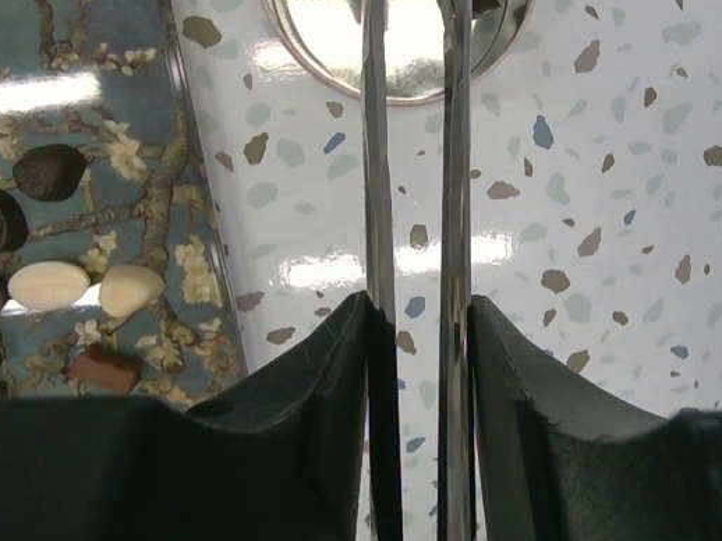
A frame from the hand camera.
From the jaws, the tray located at x=74, y=64 is off to the left as seen in the photo.
the location of the tray located at x=74, y=64 relative to the brown chocolate located at x=49, y=170, in camera left/right, up/down, forward/back: 10 mm to the right, 58 mm up and 4 mm forward
